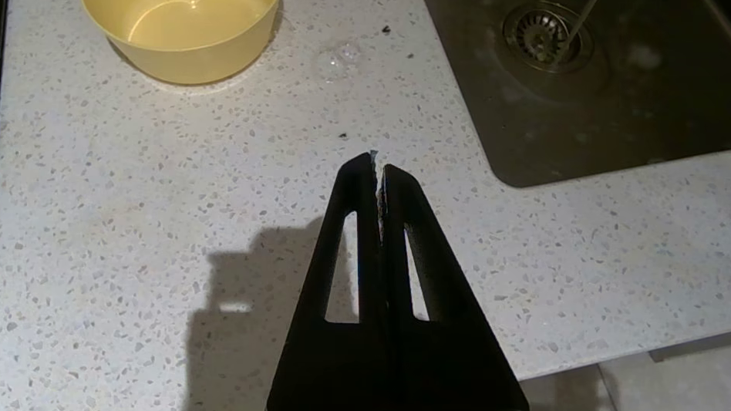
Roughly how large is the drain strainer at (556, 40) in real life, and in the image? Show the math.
Real size ≈ 11.6 cm
Opposite edges: (507, 16), (589, 57)
Size in pixels = √((589 - 507)² + (57 - 16)²) = 92 px
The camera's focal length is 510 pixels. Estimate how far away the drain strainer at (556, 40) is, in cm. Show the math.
Depth = focal length · real size / size in pixels = 510 · 11.6 / 92 = 64.3 cm
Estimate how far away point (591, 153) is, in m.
0.57
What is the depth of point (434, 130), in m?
0.32
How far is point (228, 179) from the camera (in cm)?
29.5
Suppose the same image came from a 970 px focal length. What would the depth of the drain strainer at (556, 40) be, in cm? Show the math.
Depth = focal length · real size / size in pixels = 970 · 11.6 / 92 = 122.3 cm
